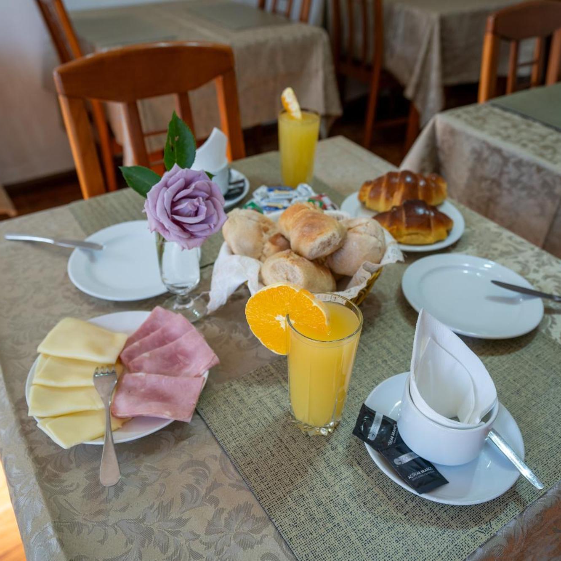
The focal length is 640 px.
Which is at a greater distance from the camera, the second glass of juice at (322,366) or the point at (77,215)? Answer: The point at (77,215)
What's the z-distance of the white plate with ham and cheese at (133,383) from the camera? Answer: 645 mm
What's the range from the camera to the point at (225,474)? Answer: 589 mm
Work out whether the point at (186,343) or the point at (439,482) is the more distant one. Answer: The point at (186,343)
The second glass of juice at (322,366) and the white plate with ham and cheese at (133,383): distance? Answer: 199 mm
